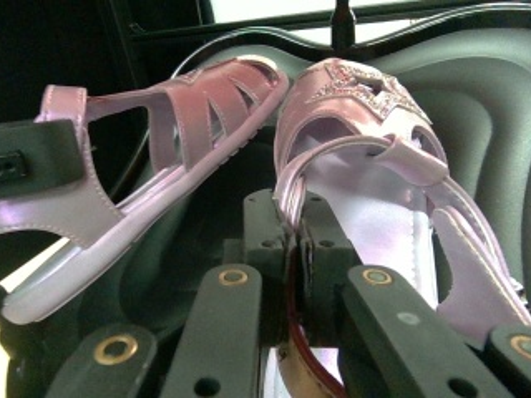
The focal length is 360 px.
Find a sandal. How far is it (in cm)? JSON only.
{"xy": [209, 106], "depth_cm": 16.7}
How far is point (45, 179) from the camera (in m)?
0.131
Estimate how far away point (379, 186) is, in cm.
14.4
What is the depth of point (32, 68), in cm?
105.4
